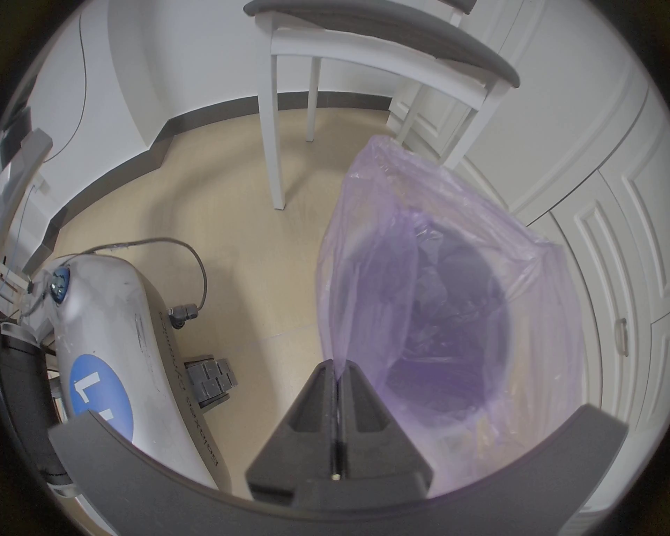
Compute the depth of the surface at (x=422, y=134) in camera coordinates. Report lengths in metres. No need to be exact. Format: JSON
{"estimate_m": 0.60}
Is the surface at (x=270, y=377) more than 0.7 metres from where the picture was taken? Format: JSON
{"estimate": false}
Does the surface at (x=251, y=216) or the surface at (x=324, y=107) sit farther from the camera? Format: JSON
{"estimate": "surface at (x=324, y=107)"}
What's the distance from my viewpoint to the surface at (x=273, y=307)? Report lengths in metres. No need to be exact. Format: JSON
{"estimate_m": 0.36}
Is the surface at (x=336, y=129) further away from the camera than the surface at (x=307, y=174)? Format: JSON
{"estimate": true}
